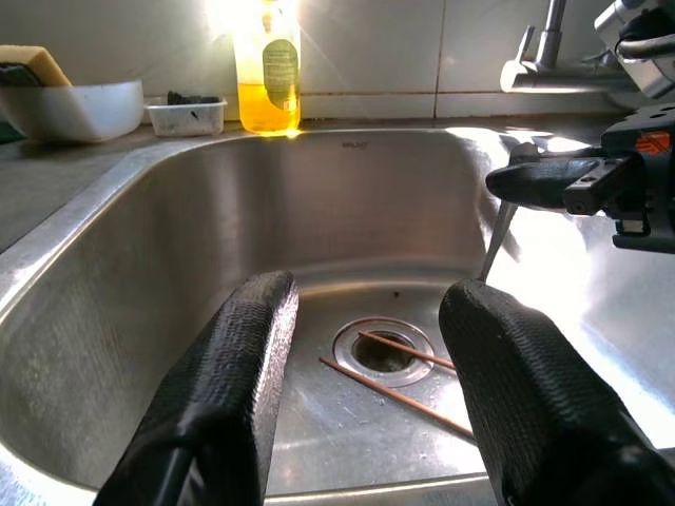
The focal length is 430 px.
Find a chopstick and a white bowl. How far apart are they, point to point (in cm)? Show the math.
Chopstick: pixel (385, 390), depth ~ 40.9 cm
White bowl: pixel (107, 111), depth ~ 41.3 cm
Gap in the image plane ~ 37.9 cm
Depth gap = 41.3 - 40.9 = 0.4 cm
Distance = sqrt(gap in the image plane**2 + depth gap**2) = sqrt(37.9**2 + 0.4**2) = 37.9 cm
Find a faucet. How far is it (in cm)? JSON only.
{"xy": [598, 74], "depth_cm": 45.5}
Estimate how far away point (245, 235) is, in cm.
47.7
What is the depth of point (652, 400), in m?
0.355
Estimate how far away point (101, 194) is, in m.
0.285
